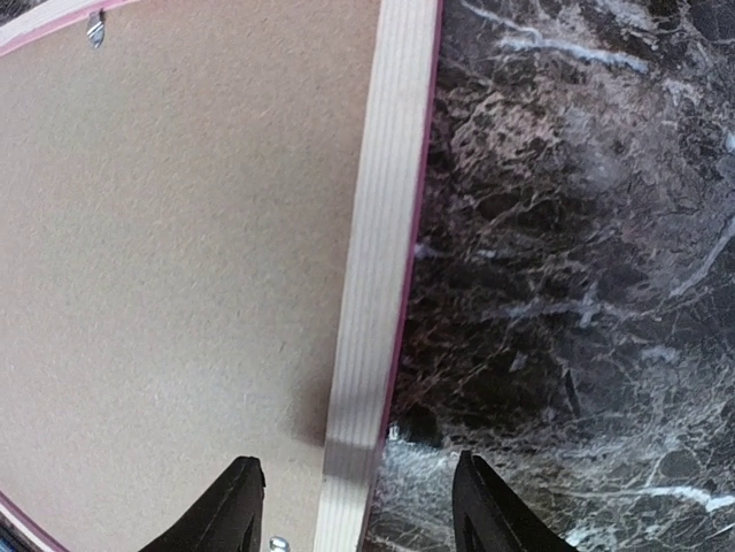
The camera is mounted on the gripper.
range to point 579,499 = 105 mm
point 46,309 or point 393,522 farther away = point 46,309
point 322,238 z distance from camera = 111 mm
sensor-to-point 409,236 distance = 101 mm
depth to point 565,304 = 101 mm
point 469,204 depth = 104 mm
